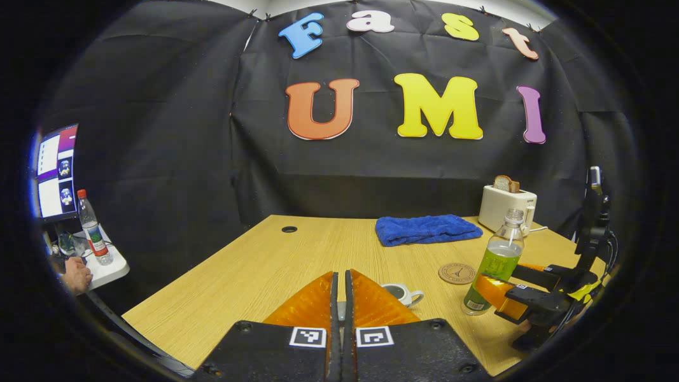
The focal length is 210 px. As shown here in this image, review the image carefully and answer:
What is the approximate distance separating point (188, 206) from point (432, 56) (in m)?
1.146

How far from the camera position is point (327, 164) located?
0.718m

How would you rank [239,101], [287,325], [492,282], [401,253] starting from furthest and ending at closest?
[239,101] > [401,253] > [492,282] > [287,325]

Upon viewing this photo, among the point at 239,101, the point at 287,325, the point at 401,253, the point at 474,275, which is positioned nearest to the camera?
the point at 287,325

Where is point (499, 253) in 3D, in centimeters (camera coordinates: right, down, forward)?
(20.5, 9.1, 19.0)

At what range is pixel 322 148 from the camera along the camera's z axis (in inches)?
28.22

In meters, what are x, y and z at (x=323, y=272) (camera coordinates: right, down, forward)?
(-0.033, 0.192, 0.390)

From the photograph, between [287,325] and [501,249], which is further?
[501,249]

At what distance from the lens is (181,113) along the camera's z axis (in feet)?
1.733

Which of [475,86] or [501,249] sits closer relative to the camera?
[501,249]

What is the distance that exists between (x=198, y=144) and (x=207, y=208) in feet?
0.933

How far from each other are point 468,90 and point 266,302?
3.061 feet

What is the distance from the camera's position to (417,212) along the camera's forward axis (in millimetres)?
685

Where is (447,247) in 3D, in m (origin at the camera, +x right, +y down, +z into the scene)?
(0.289, 0.173, 0.469)

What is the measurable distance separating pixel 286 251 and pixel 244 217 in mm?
436

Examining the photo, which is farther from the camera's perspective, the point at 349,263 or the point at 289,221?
the point at 289,221

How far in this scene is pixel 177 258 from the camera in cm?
54.4

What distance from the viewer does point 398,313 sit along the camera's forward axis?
0.082 m

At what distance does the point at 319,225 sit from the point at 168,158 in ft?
1.995

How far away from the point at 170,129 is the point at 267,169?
1.436 feet

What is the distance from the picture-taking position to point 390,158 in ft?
2.206

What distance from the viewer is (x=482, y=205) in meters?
0.581

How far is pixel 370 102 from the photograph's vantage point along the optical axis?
0.667m
